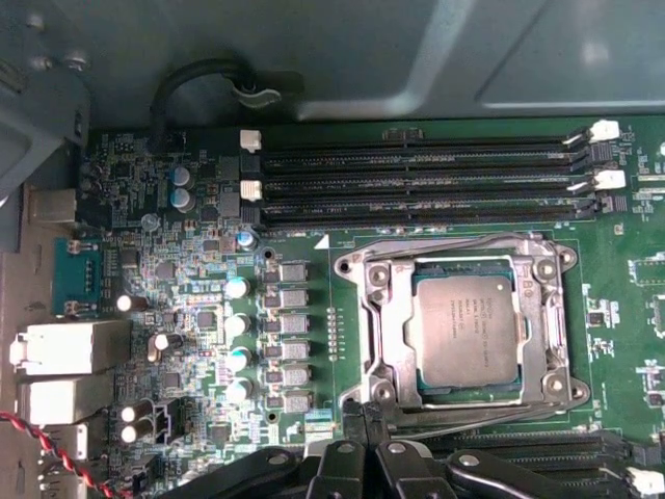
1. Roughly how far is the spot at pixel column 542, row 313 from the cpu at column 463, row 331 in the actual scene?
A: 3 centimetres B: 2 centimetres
A
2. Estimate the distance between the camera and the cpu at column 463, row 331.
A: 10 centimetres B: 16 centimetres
B
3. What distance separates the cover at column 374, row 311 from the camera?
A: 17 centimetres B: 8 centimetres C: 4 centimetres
A
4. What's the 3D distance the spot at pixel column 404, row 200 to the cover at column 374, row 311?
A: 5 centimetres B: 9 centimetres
A
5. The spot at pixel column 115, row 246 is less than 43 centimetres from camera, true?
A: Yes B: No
A
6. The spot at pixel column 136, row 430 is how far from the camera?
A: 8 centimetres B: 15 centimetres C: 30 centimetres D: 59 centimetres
B
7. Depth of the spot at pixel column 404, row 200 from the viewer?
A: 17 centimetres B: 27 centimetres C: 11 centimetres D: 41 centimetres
A
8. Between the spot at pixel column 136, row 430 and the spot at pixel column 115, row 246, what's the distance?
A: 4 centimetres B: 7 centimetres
B
